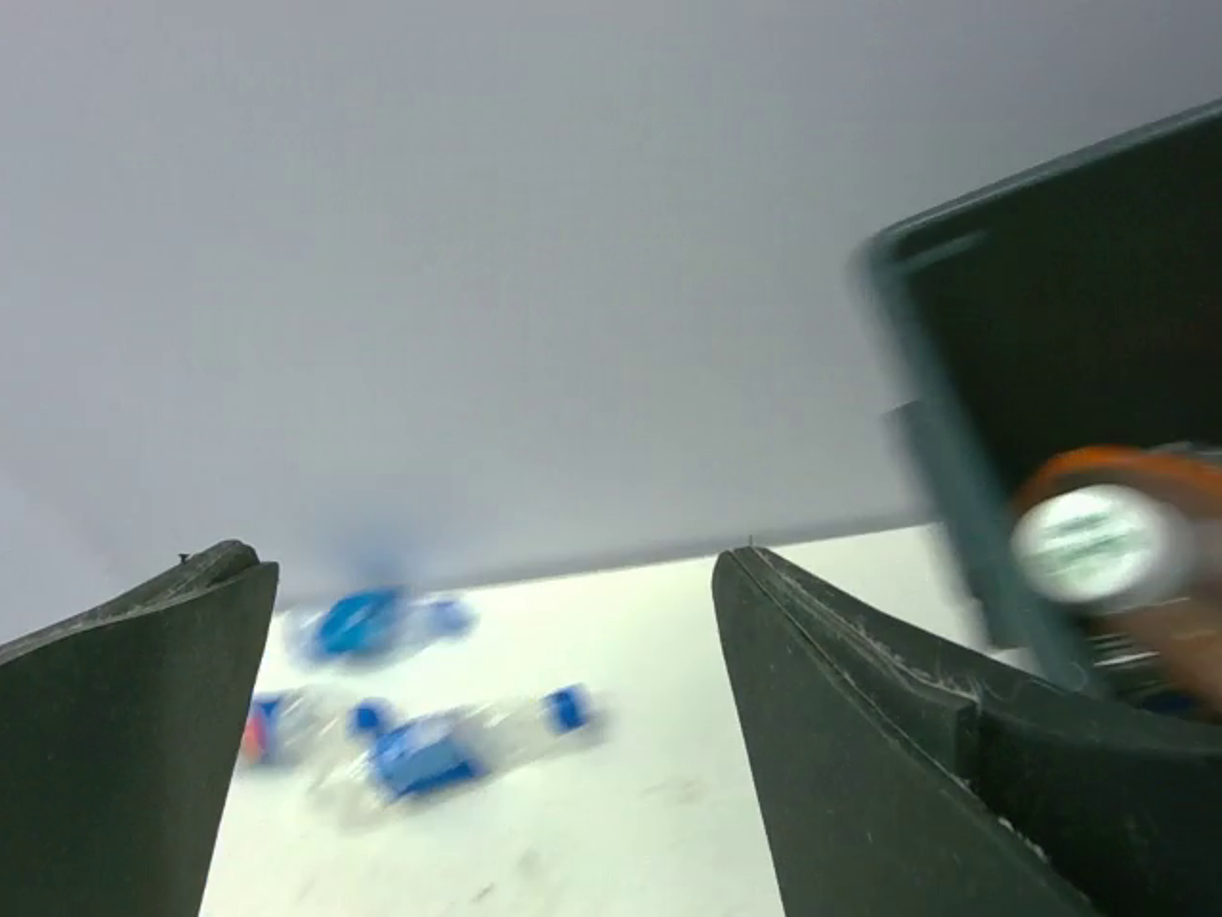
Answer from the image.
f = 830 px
Estimate the distance between the camera and the blue cap at <566, 702>.
=> 61.7 cm
How wide is the blue label at <421, 759>, for grasping purposes?
=> 7.3 cm
